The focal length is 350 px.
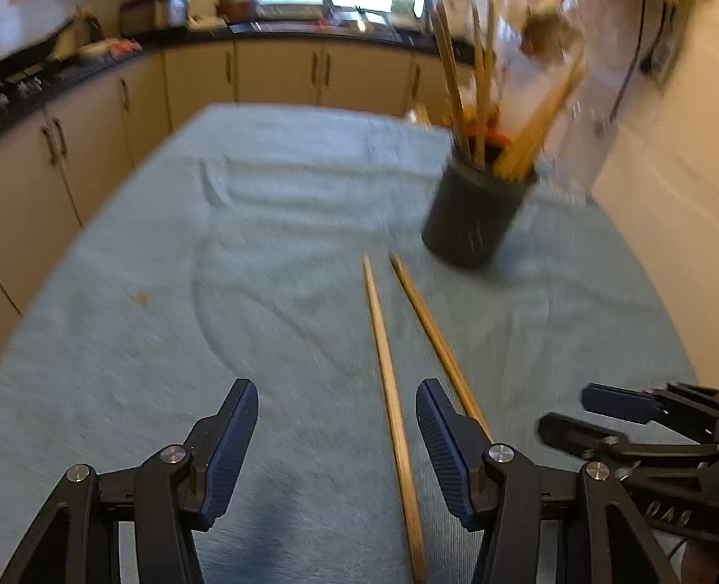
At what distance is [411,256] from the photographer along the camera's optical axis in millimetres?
300

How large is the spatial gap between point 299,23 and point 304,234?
63.35 inches

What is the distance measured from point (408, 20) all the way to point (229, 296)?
6.310 ft

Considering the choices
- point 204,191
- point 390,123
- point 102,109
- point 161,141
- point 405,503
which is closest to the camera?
point 405,503

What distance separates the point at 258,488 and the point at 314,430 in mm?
47

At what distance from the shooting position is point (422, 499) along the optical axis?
165 millimetres

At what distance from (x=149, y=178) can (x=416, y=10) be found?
5.985 feet

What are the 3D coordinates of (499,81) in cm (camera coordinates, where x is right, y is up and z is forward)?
(56.6, 82.5, 109.3)

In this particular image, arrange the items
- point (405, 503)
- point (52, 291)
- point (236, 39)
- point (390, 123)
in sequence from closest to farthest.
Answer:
1. point (405, 503)
2. point (52, 291)
3. point (390, 123)
4. point (236, 39)

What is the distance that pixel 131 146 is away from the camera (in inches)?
41.65

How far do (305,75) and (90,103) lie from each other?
2.795ft

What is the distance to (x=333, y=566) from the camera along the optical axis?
132mm

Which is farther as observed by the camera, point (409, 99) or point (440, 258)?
point (409, 99)

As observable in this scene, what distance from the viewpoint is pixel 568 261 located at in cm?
34.5

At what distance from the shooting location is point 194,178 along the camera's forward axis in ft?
1.11

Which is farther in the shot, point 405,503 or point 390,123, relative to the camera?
point 390,123

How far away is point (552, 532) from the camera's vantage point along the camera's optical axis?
152 mm

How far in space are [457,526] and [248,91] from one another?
157.2 centimetres

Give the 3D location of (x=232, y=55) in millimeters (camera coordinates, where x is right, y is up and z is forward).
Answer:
(-512, 993, 1118)

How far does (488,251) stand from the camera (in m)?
0.29

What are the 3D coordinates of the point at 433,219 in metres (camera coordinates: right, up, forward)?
(0.066, 0.064, 0.295)

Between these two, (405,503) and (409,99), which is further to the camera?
(409,99)

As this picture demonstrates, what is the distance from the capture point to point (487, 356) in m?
0.24
